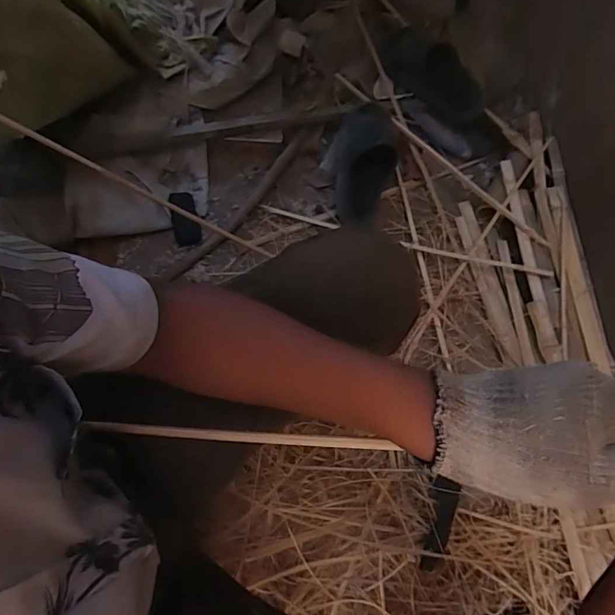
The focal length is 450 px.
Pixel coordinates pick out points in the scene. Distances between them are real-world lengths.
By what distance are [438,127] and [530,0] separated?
335 mm

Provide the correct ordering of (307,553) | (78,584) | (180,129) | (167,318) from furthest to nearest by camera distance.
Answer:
(180,129)
(307,553)
(167,318)
(78,584)

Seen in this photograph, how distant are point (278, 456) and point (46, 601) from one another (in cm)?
51.8

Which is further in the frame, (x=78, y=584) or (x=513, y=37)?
(x=513, y=37)

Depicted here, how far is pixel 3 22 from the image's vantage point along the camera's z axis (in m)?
0.53

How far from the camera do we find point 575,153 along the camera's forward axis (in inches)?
38.50

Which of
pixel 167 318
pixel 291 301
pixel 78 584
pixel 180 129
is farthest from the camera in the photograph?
pixel 180 129

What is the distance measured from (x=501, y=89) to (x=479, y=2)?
0.33 meters

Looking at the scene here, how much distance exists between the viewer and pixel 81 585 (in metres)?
0.23

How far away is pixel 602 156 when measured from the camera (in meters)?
0.91

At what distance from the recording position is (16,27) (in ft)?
1.79

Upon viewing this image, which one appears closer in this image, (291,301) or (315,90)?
(291,301)

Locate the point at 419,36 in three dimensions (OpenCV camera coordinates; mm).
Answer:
(261, -638, 1150)

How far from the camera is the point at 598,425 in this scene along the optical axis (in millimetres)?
241

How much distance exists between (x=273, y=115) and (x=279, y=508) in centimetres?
77.4

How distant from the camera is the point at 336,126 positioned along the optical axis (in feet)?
3.39

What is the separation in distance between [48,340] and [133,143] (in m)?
0.78

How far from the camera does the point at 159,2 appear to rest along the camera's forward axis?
91.8 centimetres

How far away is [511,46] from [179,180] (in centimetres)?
84.8

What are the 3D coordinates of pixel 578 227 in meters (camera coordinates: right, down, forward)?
(0.538, -0.155, 0.964)

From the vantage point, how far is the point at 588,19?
38.37 inches

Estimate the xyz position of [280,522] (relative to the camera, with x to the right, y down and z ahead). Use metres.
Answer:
(-0.041, 0.327, 0.654)

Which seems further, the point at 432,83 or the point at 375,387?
the point at 432,83
